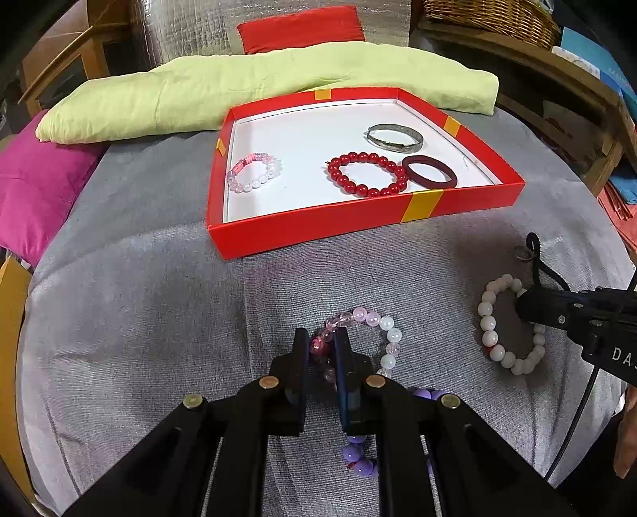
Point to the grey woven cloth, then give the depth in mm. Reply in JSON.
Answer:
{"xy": [139, 318], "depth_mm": 133}

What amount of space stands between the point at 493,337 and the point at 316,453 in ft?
0.361

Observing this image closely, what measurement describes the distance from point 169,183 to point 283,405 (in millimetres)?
258

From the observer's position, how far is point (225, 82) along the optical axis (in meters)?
0.250

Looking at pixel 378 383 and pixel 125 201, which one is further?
pixel 125 201

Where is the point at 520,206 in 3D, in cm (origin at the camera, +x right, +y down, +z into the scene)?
(20.4, -6.7, 17.6)

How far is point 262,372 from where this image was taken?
115 mm

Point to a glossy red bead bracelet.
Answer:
[366,173]

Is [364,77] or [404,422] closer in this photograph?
[404,422]

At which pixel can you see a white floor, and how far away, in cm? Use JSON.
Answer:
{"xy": [305, 146], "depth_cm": 22.5}

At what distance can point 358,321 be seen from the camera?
12.7cm

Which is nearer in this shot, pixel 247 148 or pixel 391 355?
pixel 391 355

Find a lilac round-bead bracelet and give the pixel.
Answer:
(360, 463)

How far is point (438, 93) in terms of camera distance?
0.967 ft

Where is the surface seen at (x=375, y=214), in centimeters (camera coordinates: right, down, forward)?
(3.6, -3.7, 14.9)

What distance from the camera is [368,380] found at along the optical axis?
0.254 ft

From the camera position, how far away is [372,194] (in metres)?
0.167

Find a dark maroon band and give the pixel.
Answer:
[430,171]

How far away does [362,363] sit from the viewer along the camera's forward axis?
0.295ft

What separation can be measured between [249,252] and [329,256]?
5.1cm

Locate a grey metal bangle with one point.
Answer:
(394,137)

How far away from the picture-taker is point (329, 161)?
0.671 ft
